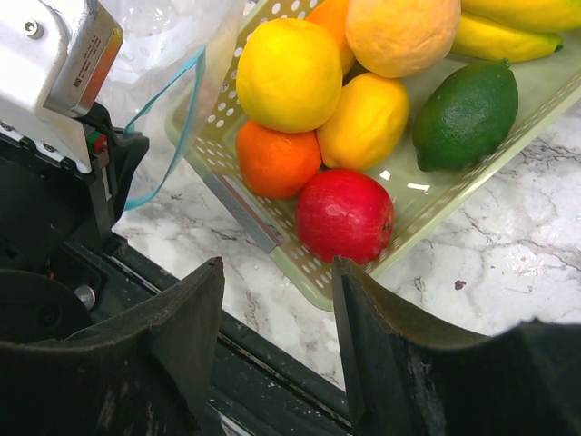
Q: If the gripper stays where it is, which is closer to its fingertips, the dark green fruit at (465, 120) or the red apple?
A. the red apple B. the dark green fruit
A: A
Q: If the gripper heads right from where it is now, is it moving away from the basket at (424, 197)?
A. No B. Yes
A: A
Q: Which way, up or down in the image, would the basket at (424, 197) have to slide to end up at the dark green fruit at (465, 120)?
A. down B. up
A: B
